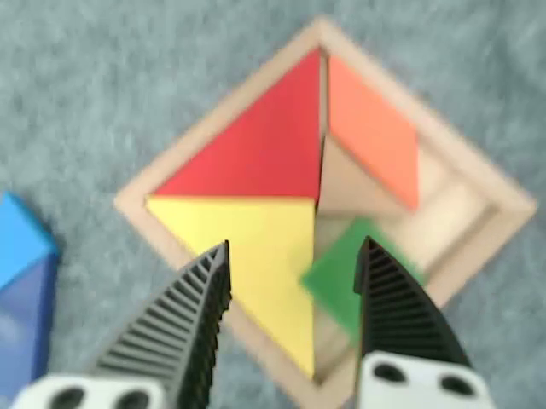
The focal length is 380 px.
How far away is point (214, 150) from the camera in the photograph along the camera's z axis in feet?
0.528

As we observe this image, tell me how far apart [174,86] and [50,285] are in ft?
0.326

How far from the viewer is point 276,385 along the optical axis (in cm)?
15.2

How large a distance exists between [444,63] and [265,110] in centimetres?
8.3

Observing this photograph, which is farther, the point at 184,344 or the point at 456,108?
the point at 456,108

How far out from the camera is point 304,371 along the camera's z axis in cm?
14.6

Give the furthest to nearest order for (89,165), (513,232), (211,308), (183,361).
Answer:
(89,165)
(513,232)
(211,308)
(183,361)

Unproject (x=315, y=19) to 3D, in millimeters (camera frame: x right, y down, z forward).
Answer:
(20, -85, 177)

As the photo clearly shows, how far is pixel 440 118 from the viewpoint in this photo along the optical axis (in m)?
0.167

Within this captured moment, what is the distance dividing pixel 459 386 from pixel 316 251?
8.8 centimetres

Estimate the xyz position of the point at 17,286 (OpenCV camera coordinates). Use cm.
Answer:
(-10.1, 3.2, 15.4)

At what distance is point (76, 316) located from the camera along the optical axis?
160 mm

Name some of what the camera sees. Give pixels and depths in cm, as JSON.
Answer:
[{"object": "tray", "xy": [129, 202], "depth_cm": 15.9}]

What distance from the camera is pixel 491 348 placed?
151 millimetres

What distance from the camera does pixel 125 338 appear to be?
8.5 centimetres

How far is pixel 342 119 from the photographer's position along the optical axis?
15.9 cm
